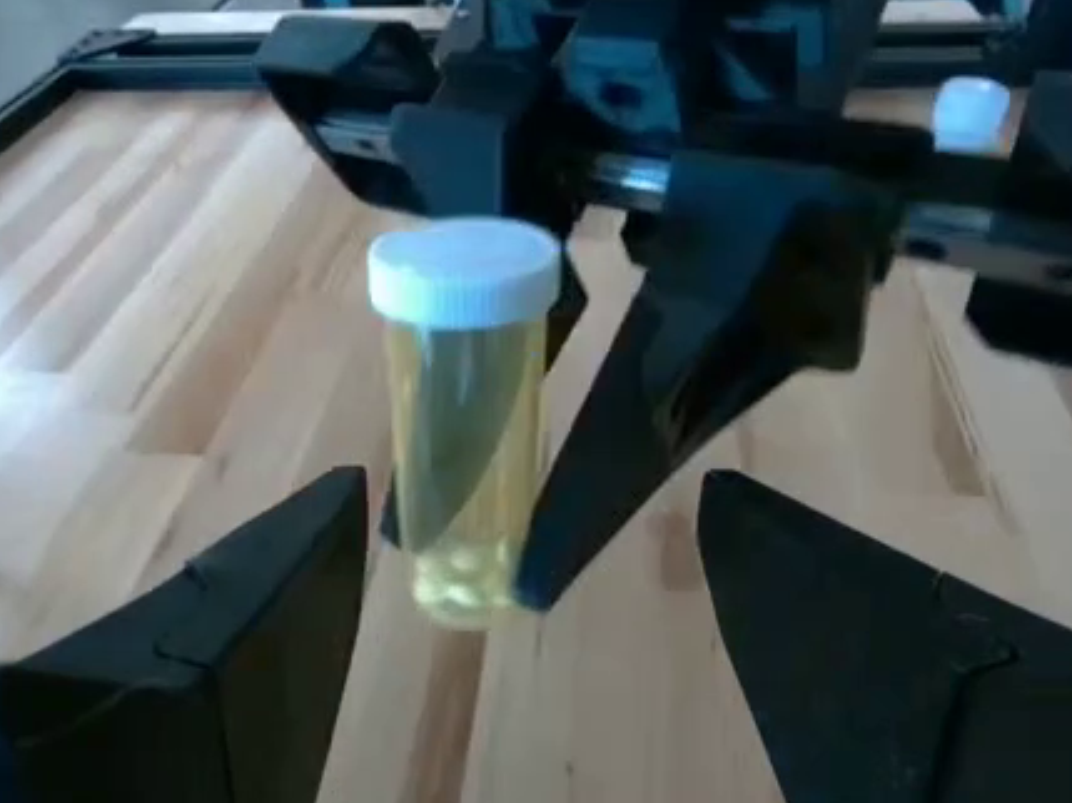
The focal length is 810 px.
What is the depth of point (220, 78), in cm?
64.5
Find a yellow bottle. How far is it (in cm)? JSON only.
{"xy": [462, 275], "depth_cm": 11.6}
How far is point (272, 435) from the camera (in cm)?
35.0
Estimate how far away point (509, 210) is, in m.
0.164
